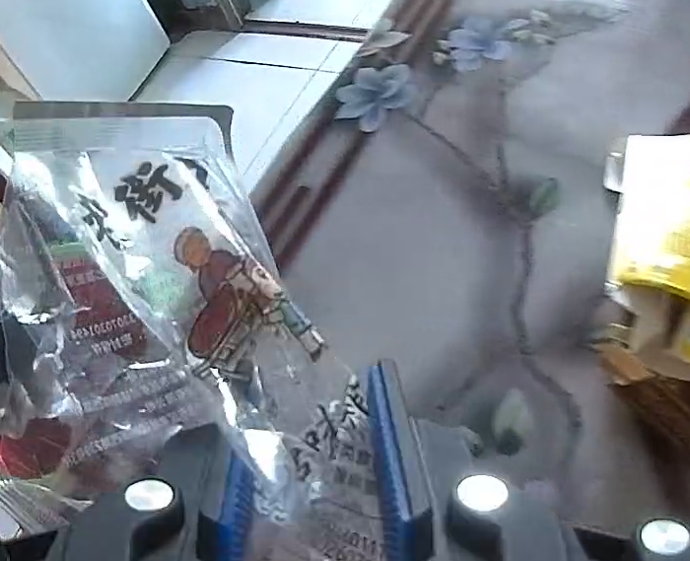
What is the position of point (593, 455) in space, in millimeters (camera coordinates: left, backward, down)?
(-118, -263, 84)

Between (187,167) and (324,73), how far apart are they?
1547 millimetres

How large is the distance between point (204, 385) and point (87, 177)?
5.3cm

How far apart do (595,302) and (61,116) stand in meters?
0.267

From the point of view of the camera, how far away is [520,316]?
0.309m

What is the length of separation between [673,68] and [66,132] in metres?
0.393

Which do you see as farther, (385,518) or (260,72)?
(260,72)

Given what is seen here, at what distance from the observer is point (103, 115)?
131 mm

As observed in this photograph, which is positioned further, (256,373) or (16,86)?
(16,86)

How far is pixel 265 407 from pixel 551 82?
1.136 ft

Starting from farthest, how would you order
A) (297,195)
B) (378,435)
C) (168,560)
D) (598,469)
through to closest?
(297,195)
(598,469)
(378,435)
(168,560)

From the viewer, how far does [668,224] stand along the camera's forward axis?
0.797 feet

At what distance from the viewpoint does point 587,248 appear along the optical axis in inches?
12.46

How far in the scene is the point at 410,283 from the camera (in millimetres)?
336

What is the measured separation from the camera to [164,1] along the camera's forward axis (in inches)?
71.78

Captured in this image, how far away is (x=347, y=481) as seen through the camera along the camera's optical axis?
11.3 centimetres

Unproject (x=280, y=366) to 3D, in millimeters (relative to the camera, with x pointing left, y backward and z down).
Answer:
(13, -122, 17)

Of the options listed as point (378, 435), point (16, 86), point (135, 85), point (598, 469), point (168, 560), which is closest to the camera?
point (168, 560)

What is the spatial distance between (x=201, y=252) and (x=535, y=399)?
0.211 m

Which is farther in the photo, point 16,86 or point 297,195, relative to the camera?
point 16,86

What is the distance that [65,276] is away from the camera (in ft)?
0.395

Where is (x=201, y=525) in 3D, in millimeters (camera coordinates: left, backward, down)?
(20, -81, 35)

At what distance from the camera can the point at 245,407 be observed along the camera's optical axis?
0.116m
